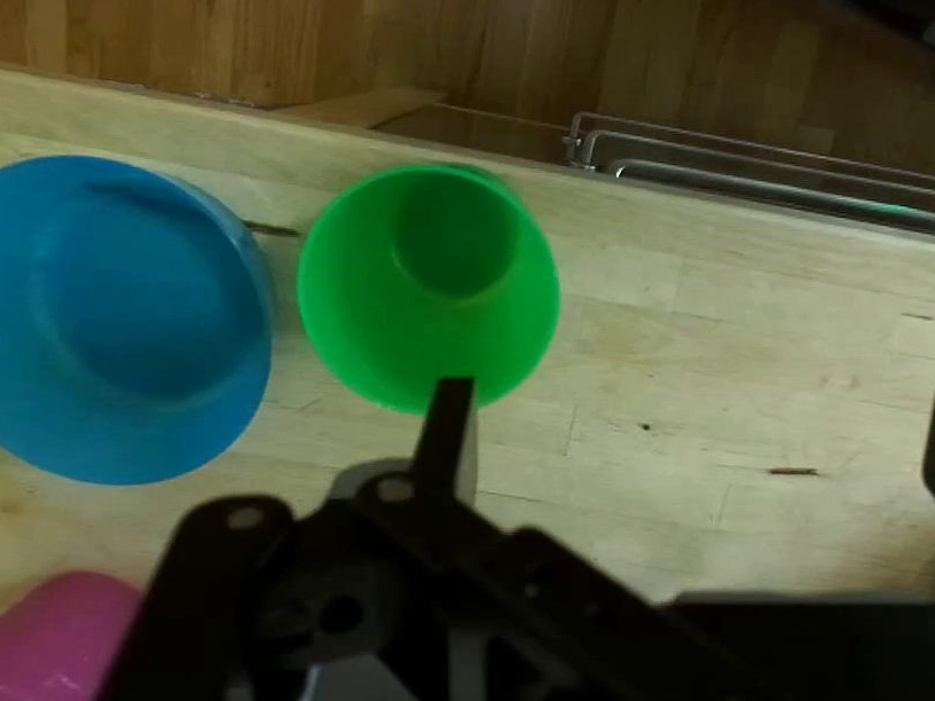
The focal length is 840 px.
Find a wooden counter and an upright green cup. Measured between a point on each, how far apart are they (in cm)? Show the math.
Wooden counter: at (775, 291), depth ~ 33.2 cm
Upright green cup: at (426, 280), depth ~ 32.8 cm
Gap in the image plane ~ 13.7 cm
Depth gap = 33.2 - 32.8 = 0.4 cm
Total distance = sqrt(gap in the image plane**2 + depth gap**2) = sqrt(13.7**2 + 0.4**2) = 13.7 cm
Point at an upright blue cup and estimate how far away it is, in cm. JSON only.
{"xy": [93, 322], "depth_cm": 33.3}
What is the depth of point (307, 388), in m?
0.343
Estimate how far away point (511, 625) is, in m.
0.085
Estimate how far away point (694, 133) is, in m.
1.192
